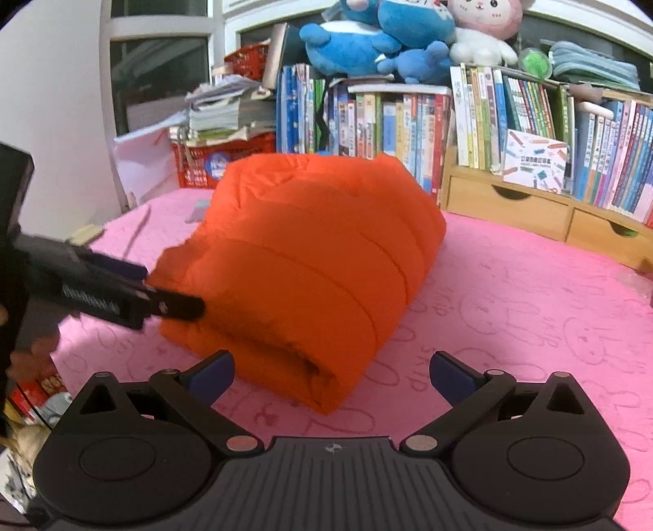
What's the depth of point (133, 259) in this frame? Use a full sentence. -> From the viewpoint of this photo, point (133, 259) is 41.6 centimetres away.
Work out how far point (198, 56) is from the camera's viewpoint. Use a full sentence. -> In this image, the depth of point (198, 56) is roughly 70.4 centimetres.
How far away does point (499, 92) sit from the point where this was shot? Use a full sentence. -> Point (499, 92) is at a depth of 42.2 centimetres.
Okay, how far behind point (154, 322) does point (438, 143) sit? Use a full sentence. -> Relative to point (154, 322), point (438, 143) is further back by 18.9 centimetres.
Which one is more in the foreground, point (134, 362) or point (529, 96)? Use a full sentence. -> Depth-wise, of point (134, 362) and point (529, 96), the nearer is point (134, 362).
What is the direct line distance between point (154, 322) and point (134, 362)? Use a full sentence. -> A straight line from point (154, 322) to point (134, 362) would be 5.7 centimetres long.
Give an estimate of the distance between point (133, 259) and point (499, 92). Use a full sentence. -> The segment joining point (133, 259) and point (499, 92) has a length of 70.0 centimetres.
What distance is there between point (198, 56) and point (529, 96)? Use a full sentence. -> A straight line from point (198, 56) to point (529, 96) would be 92.1 centimetres long.
